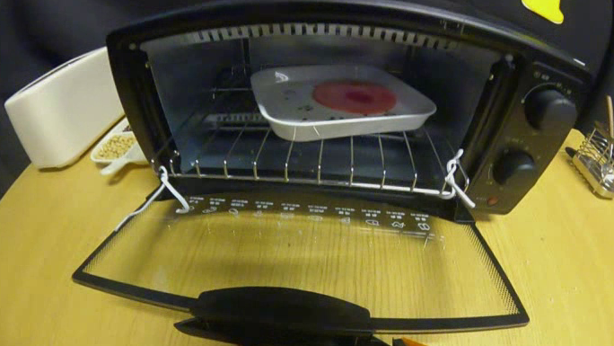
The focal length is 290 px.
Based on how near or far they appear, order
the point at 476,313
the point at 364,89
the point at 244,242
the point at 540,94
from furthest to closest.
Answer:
the point at 364,89
the point at 244,242
the point at 476,313
the point at 540,94

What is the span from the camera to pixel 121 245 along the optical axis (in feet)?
0.723

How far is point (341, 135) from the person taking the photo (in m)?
0.245

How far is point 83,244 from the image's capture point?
221mm

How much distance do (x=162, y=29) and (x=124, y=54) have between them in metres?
0.039

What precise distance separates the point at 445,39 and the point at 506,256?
0.213 metres

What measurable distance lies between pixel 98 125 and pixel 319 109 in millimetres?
335

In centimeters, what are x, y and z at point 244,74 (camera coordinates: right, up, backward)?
(-8.1, 15.0, -36.0)

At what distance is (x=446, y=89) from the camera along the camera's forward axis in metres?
0.246

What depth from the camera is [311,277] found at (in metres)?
0.200

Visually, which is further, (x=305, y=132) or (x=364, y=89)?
(x=364, y=89)

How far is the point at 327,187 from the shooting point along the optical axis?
221 millimetres

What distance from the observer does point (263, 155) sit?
24.3 cm

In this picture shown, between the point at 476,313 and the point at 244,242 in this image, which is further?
the point at 244,242

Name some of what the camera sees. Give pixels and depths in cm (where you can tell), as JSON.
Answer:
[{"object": "light wood-grain table", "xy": [595, 296]}, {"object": "oven", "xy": [505, 71], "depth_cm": 14.7}, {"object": "white plate", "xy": [339, 107], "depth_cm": 25.7}]

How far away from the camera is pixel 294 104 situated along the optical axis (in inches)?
10.34

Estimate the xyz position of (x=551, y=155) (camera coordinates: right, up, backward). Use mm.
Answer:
(200, 29, -183)

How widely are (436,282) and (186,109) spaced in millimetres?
272
